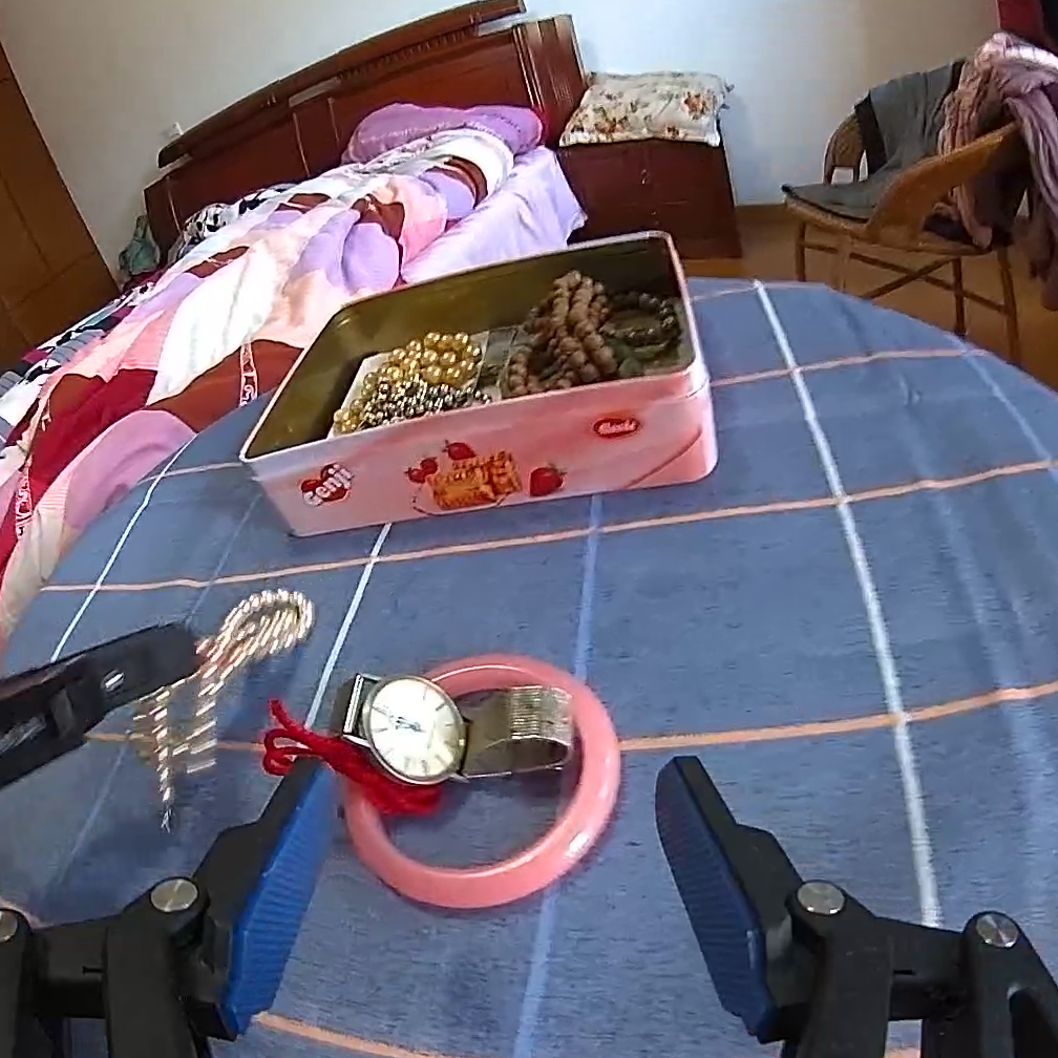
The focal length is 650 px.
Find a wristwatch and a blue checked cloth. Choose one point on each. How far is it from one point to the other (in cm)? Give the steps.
Wristwatch: pixel (419, 737), depth ≈ 17.1 cm
Blue checked cloth: pixel (944, 647), depth ≈ 15.2 cm
Difference in the image plane ≈ 15.1 cm
Depth difference = 17.1 - 15.2 = 1.9 cm
Total distance = √(difference in the image plane² + depth difference²) = √(15.1² + 1.9²) = 15.2 cm
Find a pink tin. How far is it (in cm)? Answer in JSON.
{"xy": [622, 434], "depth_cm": 22.3}
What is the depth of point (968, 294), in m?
0.905
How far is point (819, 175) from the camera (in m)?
1.694
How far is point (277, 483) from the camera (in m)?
0.265
